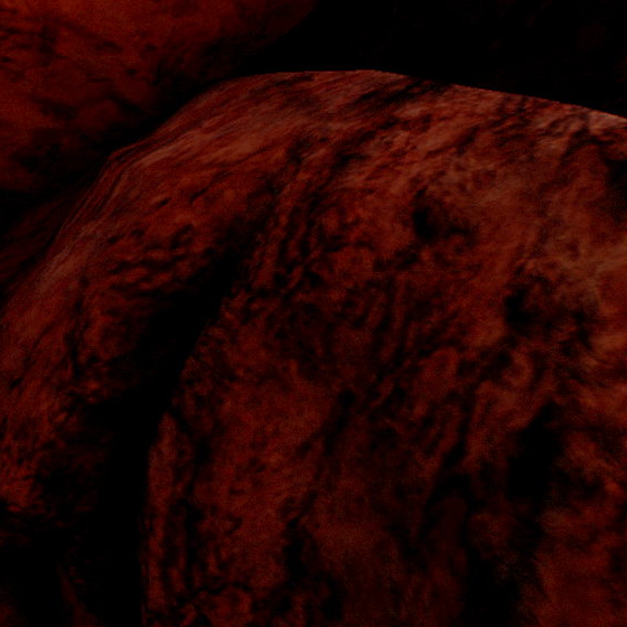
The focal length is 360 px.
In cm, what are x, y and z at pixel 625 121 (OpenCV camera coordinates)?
(177, -109, 214)

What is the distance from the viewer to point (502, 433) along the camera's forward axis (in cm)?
137

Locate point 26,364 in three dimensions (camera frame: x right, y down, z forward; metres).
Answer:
(-1.78, 0.32, 2.14)

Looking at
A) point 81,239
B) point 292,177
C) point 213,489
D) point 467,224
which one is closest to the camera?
point 213,489

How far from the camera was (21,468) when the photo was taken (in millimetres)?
1947

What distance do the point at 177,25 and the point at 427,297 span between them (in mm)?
3902

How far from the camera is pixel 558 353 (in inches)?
55.3

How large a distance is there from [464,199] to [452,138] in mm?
587

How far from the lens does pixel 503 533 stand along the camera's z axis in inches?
47.9

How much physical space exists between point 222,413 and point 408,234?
1.32m

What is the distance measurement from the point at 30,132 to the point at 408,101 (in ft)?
12.7

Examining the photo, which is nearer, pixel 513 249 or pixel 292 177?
pixel 513 249

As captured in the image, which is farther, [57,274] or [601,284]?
[57,274]

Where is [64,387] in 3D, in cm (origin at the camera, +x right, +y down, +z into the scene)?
(-142, 43, 198)

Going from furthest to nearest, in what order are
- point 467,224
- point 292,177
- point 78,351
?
1. point 292,177
2. point 78,351
3. point 467,224

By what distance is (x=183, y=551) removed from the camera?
1.74 meters

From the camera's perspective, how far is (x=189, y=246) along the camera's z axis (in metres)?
2.19

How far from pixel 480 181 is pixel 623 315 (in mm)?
975

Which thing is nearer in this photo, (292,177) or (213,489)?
(213,489)

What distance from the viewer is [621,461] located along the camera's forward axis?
117cm

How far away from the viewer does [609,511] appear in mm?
1117

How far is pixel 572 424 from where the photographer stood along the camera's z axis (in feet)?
4.14

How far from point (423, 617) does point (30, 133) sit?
5.19 meters
